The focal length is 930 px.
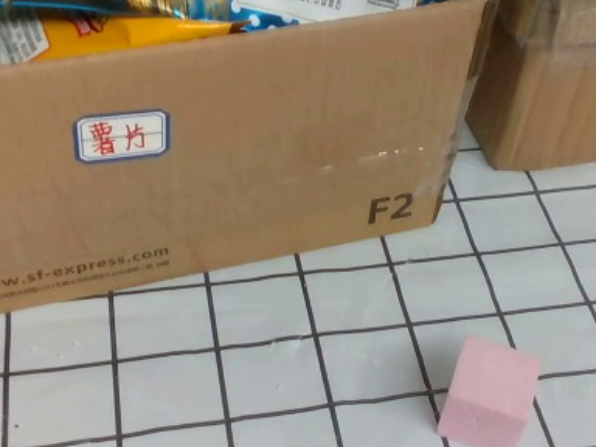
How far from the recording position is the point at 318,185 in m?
0.447

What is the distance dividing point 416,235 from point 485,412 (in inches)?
5.13

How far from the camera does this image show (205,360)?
440mm

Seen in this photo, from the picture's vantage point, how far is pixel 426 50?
1.317 ft

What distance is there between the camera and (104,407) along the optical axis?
0.421 metres

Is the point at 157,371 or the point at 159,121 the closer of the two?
the point at 159,121

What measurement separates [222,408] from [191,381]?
2.1cm

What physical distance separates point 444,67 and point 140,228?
15.5 cm

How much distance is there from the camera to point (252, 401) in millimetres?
426

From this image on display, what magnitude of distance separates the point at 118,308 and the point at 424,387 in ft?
0.499

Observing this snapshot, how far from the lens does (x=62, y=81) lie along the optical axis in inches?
14.08

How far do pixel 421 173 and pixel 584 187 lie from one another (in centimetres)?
12.0

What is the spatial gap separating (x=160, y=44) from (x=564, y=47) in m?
0.206

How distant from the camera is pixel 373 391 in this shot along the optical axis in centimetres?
43.1

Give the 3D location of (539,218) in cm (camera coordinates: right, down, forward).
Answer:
(13.3, -0.3, 51.2)

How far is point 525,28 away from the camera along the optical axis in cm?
45.5

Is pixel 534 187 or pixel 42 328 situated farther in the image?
pixel 534 187

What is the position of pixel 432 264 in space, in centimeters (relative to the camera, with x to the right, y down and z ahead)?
(7.0, 2.1, 48.5)

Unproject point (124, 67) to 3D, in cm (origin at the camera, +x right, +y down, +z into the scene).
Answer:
(-6.6, -5.9, 36.2)

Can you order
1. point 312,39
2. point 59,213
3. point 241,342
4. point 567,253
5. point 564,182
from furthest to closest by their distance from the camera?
1. point 564,182
2. point 567,253
3. point 241,342
4. point 59,213
5. point 312,39

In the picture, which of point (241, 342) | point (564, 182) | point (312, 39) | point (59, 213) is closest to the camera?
point (312, 39)

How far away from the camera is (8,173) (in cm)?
38.3

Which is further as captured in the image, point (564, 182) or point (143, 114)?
point (564, 182)
